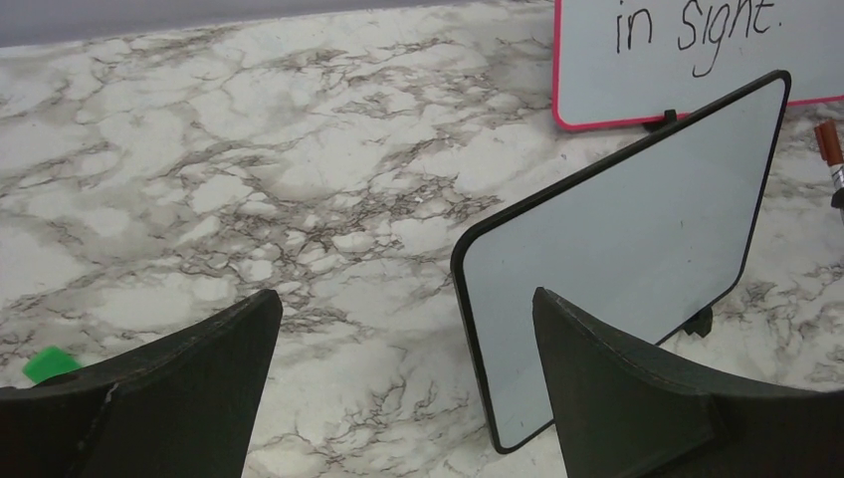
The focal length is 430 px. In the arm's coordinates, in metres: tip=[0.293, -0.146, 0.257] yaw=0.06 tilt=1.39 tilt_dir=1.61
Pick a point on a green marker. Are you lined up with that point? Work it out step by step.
Green marker: at (51, 363)
Going straight down, the gripper lands at: (379, 409)
Error right in the picture ≈ -0.256 m
Error up in the picture ≈ 0.026 m
Picture right, in the arm's axes = (cos(yaw), sin(yaw)) = (cos(0.06), sin(0.06)) = (0.998, 0.060)
Picture up, in the arm's axes = (-sin(yaw), cos(yaw)) = (-0.060, 0.998)
Move = error right × picture right + error up × picture up = -0.256 × (0.998, 0.060) + 0.026 × (-0.060, 0.998) = (-0.257, 0.011) m
Target = tip + move = (0.293, -0.146) + (-0.257, 0.011) = (0.036, -0.135) m
Distance to move = √((-0.257)² + 0.011²) = 0.257 m
Lined up (within 0.02 m)? 0.257 ≥ 0.02, so no
